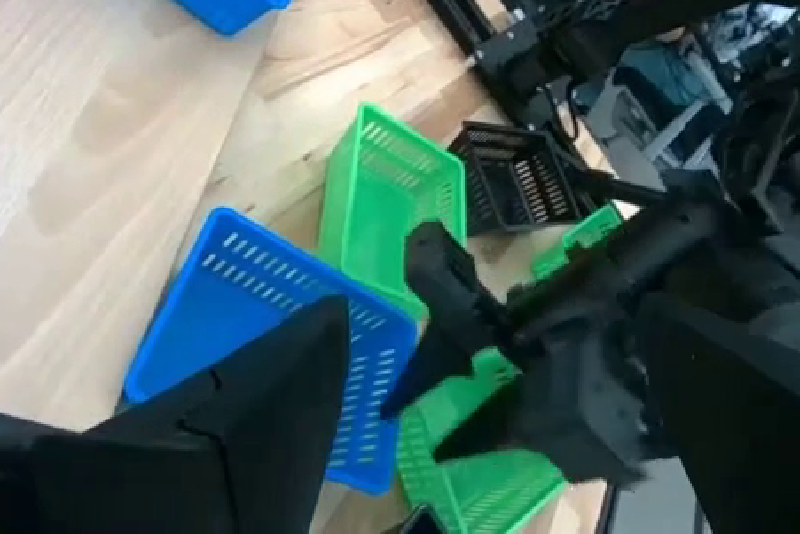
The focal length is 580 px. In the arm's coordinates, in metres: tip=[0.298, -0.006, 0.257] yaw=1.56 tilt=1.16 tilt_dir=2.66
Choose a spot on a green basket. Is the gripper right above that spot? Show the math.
Green basket: pixel (485, 492)
Spot straight below the gripper: (83, 479)
Offset right in the picture ≈ 0.281 m
Offset up in the picture ≈ 0.031 m, ignoring height (the point only appears below the landing spot because of the viewpoint)
Picture right, in the arm's axes = (cos(yaw), sin(yaw)) = (cos(1.56), sin(1.56)) = (0.011, 1.000)
Picture up, in the arm's axes = (-sin(yaw), cos(yaw)) = (-1.000, 0.011)
Move = offset right × picture right + offset up × picture up = 0.281 × (0.011, 1.000) + 0.031 × (-1.000, 0.011) = (-0.028, 0.281) m
Target = tip + move = (0.298, -0.006) + (-0.028, 0.281) = (0.270, 0.275) m
Distance to move = √((-0.028)² + 0.281²) = 0.282 m
Lined up (within 0.02 m)? 0.282 ≥ 0.02, so no
